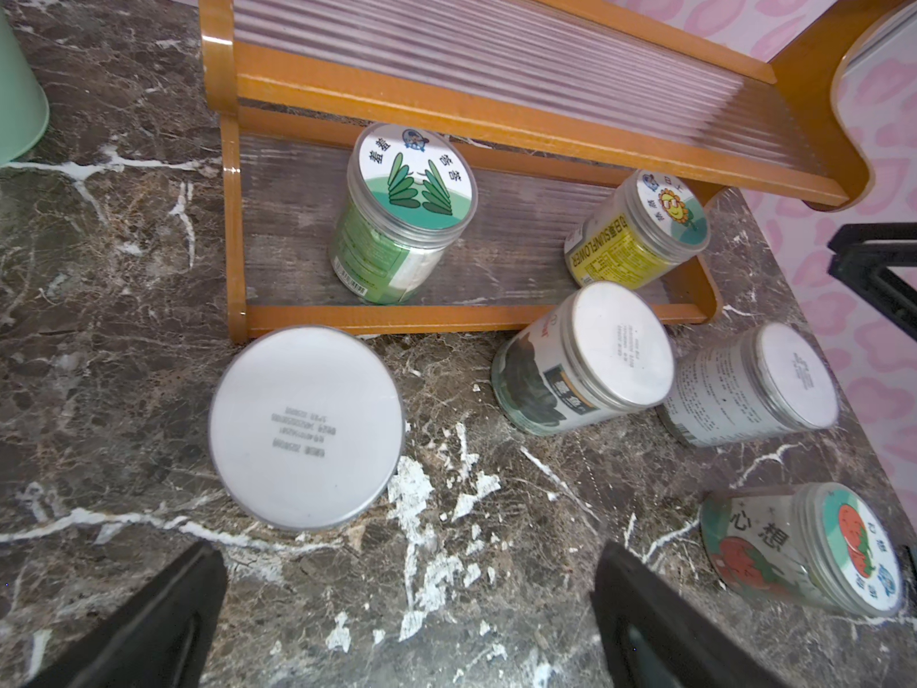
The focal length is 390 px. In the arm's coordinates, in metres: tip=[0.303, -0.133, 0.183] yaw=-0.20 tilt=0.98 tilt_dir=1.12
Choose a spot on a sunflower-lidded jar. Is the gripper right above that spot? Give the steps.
Sunflower-lidded jar: at (669, 204)
Spot straight below the gripper: (313, 553)
Gap right in the picture ≈ 0.251 m
Gap up in the picture ≈ 0.241 m
Picture right, in the arm's axes = (cos(yaw), sin(yaw)) = (cos(-0.20), sin(-0.20)) = (0.980, -0.199)
Picture up, in the arm's axes = (-sin(yaw), cos(yaw)) = (0.199, 0.980)
Move = gap right × picture right + gap up × picture up = 0.251 × (0.980, -0.199) + 0.241 × (0.199, 0.980) = (0.294, 0.186) m
Target = tip + move = (0.303, -0.133) + (0.294, 0.186) = (0.597, 0.053) m
Distance to move = √(0.294² + 0.186²) = 0.348 m
Lined up (within 0.02 m)? 0.348 ≥ 0.02, so no
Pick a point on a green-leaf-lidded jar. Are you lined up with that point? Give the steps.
Green-leaf-lidded jar: at (413, 179)
Spot straight below the gripper: (313, 553)
Gap right in the picture ≈ 0.025 m
Gap up in the picture ≈ 0.190 m
Picture right, in the arm's axes = (cos(yaw), sin(yaw)) = (cos(-0.20), sin(-0.20)) = (0.980, -0.199)
Picture up, in the arm's axes = (-sin(yaw), cos(yaw)) = (0.199, 0.980)
Move = gap right × picture right + gap up × picture up = 0.025 × (0.980, -0.199) + 0.190 × (0.199, 0.980) = (0.062, 0.181) m
Target = tip + move = (0.303, -0.133) + (0.062, 0.181) = (0.365, 0.048) m
Distance to move = √(0.062² + 0.181²) = 0.191 m
Lined up (within 0.02 m)? 0.191 ≥ 0.02, so no
